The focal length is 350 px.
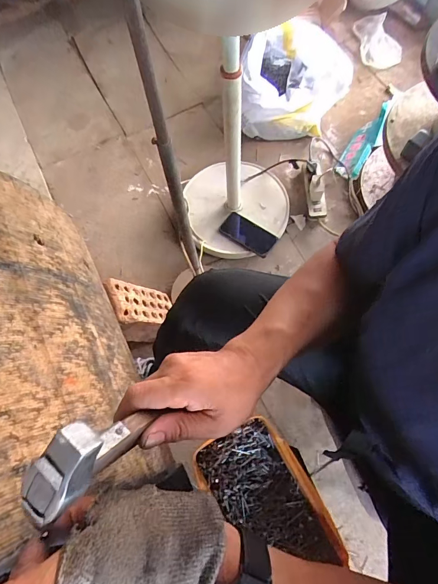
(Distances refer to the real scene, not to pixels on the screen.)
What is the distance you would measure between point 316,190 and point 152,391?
33.85 inches

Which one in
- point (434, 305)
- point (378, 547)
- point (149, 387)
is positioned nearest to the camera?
point (434, 305)

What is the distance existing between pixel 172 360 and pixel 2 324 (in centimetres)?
17.7

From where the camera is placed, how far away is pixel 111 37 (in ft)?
4.190

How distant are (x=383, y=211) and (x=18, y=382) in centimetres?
37.6

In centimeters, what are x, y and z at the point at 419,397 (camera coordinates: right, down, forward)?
(15.4, 8.1, 27.1)

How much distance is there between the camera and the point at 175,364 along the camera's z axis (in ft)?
0.992

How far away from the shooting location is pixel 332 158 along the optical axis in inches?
44.77

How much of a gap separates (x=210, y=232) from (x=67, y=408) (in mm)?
746

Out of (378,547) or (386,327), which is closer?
(386,327)

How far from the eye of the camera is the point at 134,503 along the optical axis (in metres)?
0.240

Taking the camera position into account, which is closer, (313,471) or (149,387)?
(149,387)

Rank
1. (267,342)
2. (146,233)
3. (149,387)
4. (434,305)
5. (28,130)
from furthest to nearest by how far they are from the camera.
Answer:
1. (28,130)
2. (146,233)
3. (267,342)
4. (149,387)
5. (434,305)

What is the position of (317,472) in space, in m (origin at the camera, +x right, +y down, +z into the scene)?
(0.229, 0.417, 0.816)

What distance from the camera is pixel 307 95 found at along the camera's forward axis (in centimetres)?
113.9

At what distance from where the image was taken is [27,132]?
4.066 ft

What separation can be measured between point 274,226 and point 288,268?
0.127 meters

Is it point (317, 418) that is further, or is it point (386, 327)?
point (317, 418)

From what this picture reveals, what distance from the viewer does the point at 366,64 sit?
49.38 inches

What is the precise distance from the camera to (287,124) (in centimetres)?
110.6

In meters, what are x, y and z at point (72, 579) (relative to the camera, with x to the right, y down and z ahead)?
(-0.080, 0.156, 0.192)

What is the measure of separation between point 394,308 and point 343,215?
84.0 cm

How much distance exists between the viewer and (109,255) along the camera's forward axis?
102.1 cm
